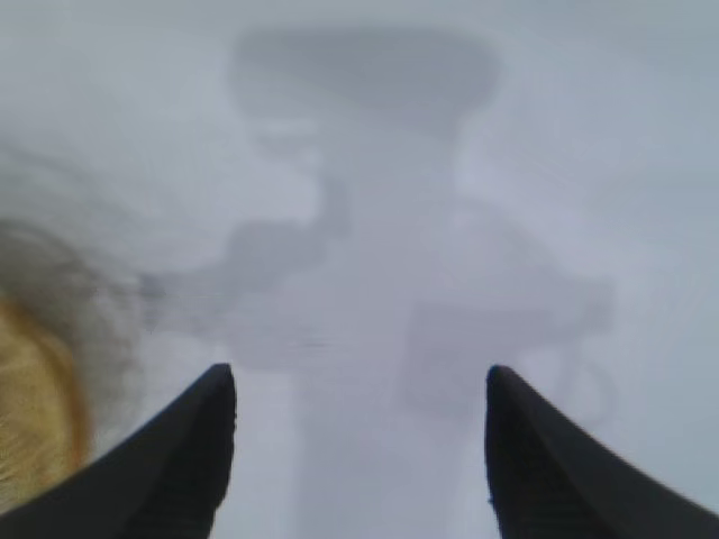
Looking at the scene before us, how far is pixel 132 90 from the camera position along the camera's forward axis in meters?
0.21

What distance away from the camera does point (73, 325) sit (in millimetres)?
220

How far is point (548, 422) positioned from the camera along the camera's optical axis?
0.10 m

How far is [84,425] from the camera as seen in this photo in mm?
215

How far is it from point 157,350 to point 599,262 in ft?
0.59

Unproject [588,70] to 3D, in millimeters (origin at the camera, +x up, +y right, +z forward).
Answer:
(69, 82, 213)

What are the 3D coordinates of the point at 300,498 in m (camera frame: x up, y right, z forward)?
(-0.102, -0.026, 0.245)

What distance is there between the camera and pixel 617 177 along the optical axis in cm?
22.0

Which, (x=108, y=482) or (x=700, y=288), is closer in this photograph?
(x=108, y=482)

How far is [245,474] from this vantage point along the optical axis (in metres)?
0.24

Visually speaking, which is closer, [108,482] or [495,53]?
[108,482]

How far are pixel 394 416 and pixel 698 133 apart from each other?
0.16 meters

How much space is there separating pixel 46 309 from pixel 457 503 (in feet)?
0.59

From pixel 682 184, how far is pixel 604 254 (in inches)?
1.50

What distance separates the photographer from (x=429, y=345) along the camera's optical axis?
0.23m

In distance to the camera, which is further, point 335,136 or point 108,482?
point 335,136

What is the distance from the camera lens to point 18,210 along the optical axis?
0.726 ft

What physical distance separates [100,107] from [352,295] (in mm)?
118

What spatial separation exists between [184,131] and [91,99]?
35 mm

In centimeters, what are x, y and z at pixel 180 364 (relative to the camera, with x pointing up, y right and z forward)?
(-4.3, -7.4, 23.4)

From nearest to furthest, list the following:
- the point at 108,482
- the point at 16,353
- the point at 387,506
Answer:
the point at 108,482
the point at 16,353
the point at 387,506

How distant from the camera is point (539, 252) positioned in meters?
0.23

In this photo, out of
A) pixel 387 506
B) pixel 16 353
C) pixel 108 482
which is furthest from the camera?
pixel 387 506
